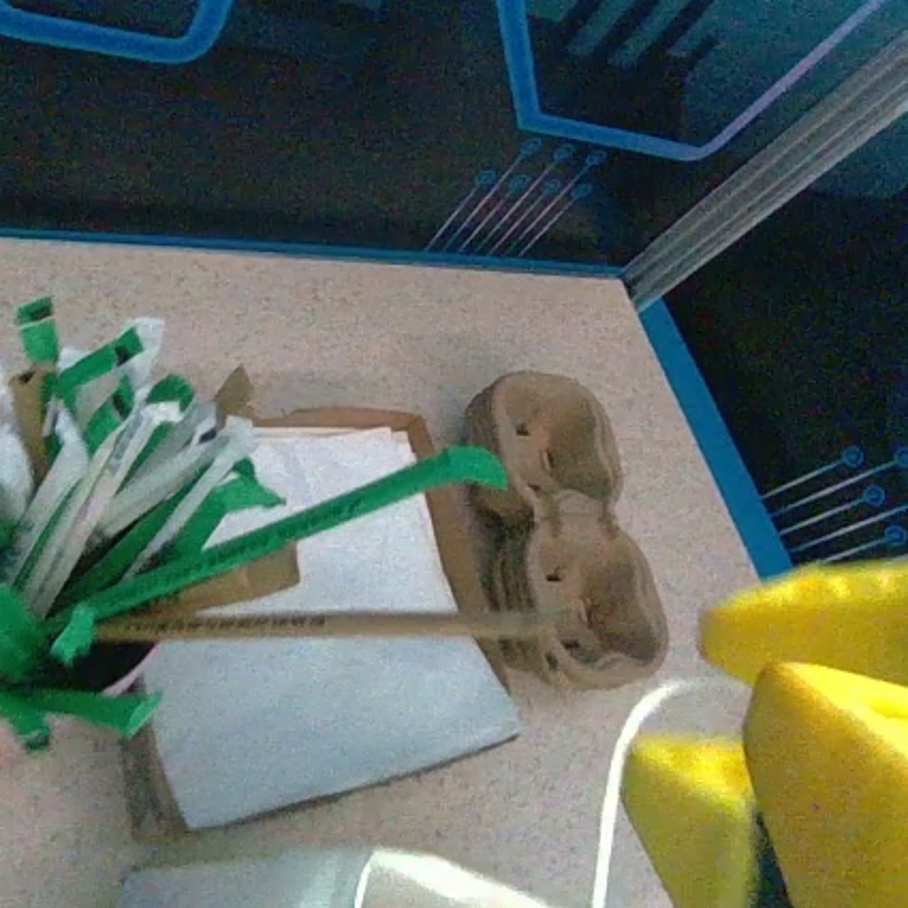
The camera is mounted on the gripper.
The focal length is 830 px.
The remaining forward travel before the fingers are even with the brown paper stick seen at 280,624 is 5.6 in.
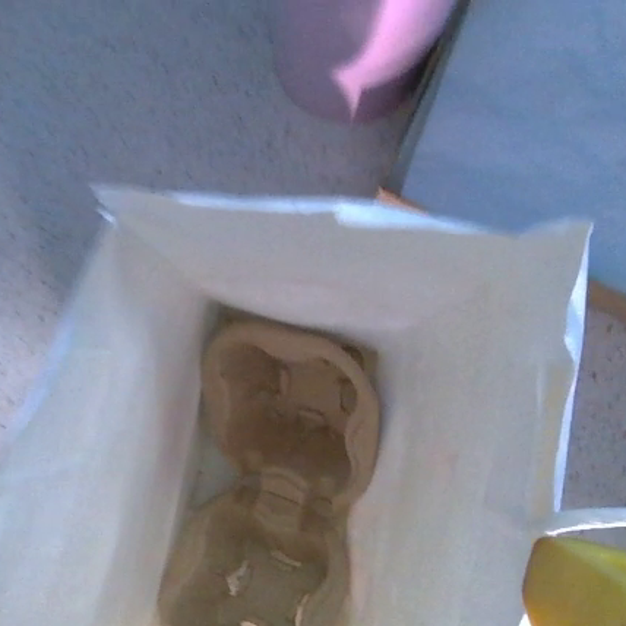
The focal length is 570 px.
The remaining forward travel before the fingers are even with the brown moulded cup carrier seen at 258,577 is 7.2 in.
